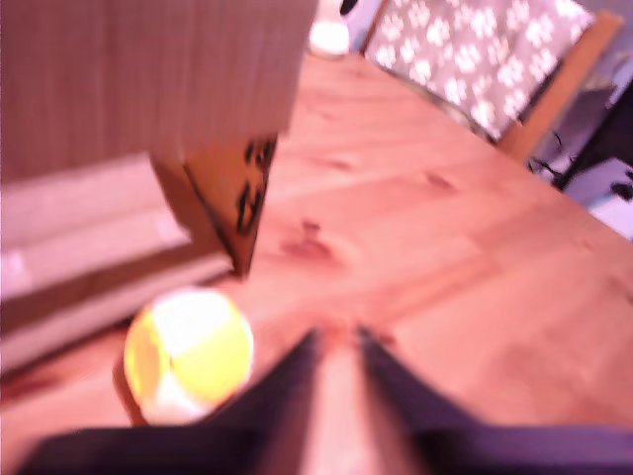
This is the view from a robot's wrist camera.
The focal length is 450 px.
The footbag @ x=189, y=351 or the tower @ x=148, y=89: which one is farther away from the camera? The footbag.
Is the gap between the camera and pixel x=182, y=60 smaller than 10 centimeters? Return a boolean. False
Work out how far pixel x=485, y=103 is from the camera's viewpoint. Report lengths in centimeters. ~59.1 centimeters.
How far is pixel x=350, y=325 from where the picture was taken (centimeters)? ~27.8 centimeters.
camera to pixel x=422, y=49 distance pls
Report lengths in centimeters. ~64.0 centimeters.
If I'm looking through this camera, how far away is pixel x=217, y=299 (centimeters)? ~20.8 centimeters.
